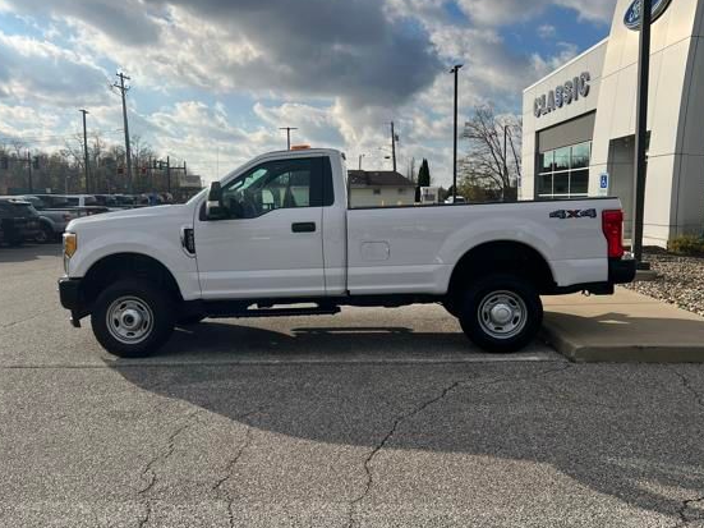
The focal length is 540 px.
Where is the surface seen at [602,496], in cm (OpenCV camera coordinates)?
(141, 131, 308)

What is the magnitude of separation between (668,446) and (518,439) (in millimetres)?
973

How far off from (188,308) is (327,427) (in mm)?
2448

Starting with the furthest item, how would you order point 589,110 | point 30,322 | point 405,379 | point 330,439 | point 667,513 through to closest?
point 589,110, point 30,322, point 405,379, point 330,439, point 667,513

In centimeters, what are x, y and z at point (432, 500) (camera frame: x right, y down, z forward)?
(45, 133, 308)

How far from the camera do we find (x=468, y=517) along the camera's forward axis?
2.92 metres

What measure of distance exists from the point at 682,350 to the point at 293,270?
400cm

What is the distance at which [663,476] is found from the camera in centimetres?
328

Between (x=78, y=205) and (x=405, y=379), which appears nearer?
(x=405, y=379)

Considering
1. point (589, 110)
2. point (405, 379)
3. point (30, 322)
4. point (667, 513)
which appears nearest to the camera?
point (667, 513)

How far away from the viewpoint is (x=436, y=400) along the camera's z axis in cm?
452

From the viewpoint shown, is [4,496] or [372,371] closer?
[4,496]

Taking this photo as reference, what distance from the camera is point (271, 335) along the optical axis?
22.3 feet

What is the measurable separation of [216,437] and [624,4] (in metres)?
19.6

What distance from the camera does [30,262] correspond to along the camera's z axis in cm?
1515

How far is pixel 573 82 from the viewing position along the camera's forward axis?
79.1 ft

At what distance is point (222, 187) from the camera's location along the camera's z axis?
18.2 feet

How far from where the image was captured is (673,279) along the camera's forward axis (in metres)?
9.71

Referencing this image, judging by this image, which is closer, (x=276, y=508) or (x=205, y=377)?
(x=276, y=508)

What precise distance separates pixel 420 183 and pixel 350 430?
67.2 meters

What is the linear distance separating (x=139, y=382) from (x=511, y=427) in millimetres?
3358

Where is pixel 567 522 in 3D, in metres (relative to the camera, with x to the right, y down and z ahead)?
(1.13, 1.35, 2.85)

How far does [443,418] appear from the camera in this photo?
4160 mm
